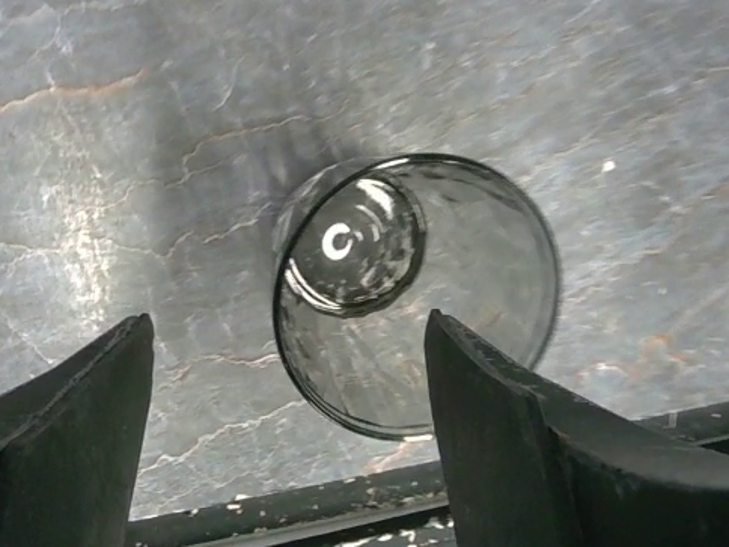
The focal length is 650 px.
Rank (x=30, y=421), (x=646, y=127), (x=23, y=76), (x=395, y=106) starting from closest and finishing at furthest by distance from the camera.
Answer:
(x=30, y=421) < (x=23, y=76) < (x=395, y=106) < (x=646, y=127)

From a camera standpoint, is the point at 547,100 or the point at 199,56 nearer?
the point at 199,56

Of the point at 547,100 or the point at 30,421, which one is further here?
the point at 547,100

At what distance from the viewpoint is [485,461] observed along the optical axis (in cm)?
10.6

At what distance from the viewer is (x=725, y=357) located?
331mm

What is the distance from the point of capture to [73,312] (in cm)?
24.5

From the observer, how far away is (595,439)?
0.083m

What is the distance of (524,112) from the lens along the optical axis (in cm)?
27.2

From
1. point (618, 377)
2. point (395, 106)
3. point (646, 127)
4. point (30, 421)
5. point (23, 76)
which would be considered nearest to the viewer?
point (30, 421)

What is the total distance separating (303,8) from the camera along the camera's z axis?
23.9 cm

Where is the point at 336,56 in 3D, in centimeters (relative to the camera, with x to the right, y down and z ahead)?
(-1.1, -8.4, 24.7)

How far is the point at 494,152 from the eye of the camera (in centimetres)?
27.3

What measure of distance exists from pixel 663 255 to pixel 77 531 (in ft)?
0.921

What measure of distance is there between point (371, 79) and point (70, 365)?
0.181 meters

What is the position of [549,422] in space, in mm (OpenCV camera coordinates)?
(24, 20, 89)

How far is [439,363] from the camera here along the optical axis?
13.6cm

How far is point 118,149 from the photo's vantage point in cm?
23.4

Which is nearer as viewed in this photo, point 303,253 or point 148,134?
point 148,134

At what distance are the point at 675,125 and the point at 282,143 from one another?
0.171m

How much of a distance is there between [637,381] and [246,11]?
0.798ft

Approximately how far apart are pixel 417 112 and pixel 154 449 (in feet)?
0.581

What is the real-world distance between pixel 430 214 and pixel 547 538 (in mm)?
200

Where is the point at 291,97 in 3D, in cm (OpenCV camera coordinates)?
(-2.9, -6.8, 24.6)
